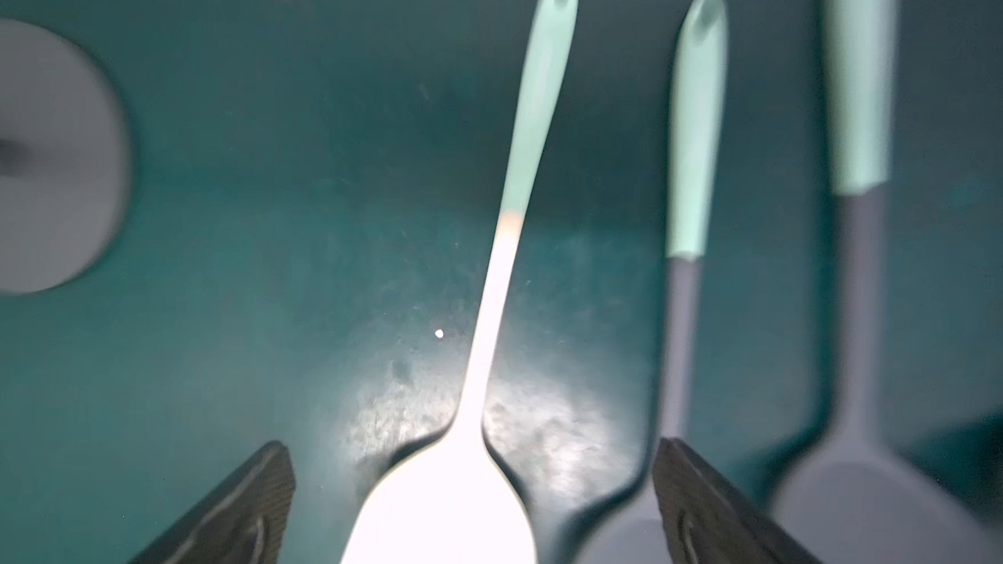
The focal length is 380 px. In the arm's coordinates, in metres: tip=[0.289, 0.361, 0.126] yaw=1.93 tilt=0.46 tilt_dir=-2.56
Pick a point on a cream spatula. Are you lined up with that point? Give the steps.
Cream spatula: at (478, 360)
Where the gripper would land: (494, 345)
Gap right in the picture ≈ -0.009 m
Gap up in the picture ≈ -0.009 m
Picture right, in the arm's axes = (cos(yaw), sin(yaw)) = (cos(1.93), sin(1.93)) = (-0.352, 0.936)
Picture up, in the arm's axes = (-sin(yaw), cos(yaw)) = (-0.936, -0.352)
Move = gap right · picture right + gap up · picture up = -0.009 · (-0.352, 0.936) + (-0.009) · (-0.936, -0.352) = (0.012, -0.005) m
Goal = tip + move = (0.289, 0.361) + (0.012, -0.005) = (0.301, 0.356) m
Length of the move = √(0.012² + (-0.005)²) = 0.013 m
Lined up (within 0.02 m)? 0.013 < 0.02, so yes
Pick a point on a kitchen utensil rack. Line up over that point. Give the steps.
Kitchen utensil rack: at (16, 155)
Where the gripper would land: (494, 345)
Gap right in the picture ≈ -0.272 m
Gap up in the picture ≈ 0.095 m
Picture right, in the arm's axes = (cos(yaw), sin(yaw)) = (cos(1.93), sin(1.93)) = (-0.352, 0.936)
Picture up, in the arm's axes = (-sin(yaw), cos(yaw)) = (-0.936, -0.352)
Move = gap right · picture right + gap up · picture up = -0.272 · (-0.352, 0.936) + 0.095 · (-0.936, -0.352) = (0.007, -0.288) m
Goal = tip + move = (0.289, 0.361) + (0.007, -0.288) = (0.296, 0.073) m
Length of the move = √(0.007² + (-0.288)²) = 0.288 m
Lined up already (within 0.02 m)? 0.288 ≥ 0.02, so no
